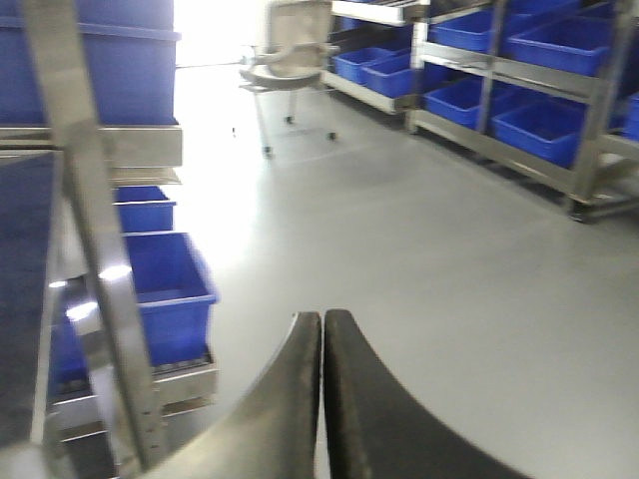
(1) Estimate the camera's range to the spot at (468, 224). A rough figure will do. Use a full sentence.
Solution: The camera sees the spot at (468, 224) at a depth of 2.1 m.
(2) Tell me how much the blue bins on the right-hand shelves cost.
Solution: Can't tell from the photo.
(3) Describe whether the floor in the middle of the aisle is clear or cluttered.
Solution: The floor in the middle of the aisle is clear.
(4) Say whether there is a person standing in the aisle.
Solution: No, nobody is there.
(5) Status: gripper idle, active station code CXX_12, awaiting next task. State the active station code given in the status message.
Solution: The active station code is CXX_12.
